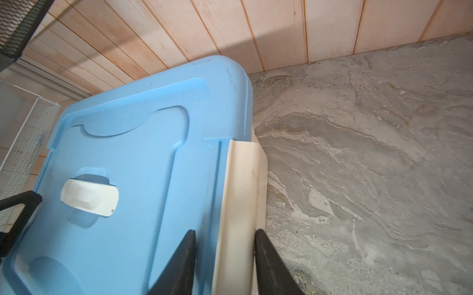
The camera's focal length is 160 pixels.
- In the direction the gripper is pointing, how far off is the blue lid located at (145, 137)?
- Roughly 7.8 cm ahead of the tips.
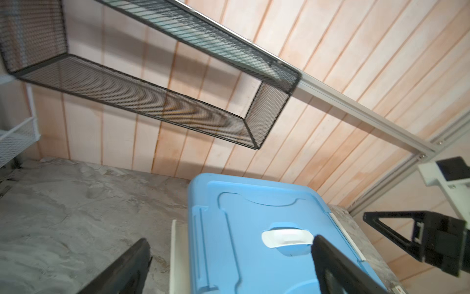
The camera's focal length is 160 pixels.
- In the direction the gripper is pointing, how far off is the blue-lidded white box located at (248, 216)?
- Roughly 13.7 cm ahead of the tips.
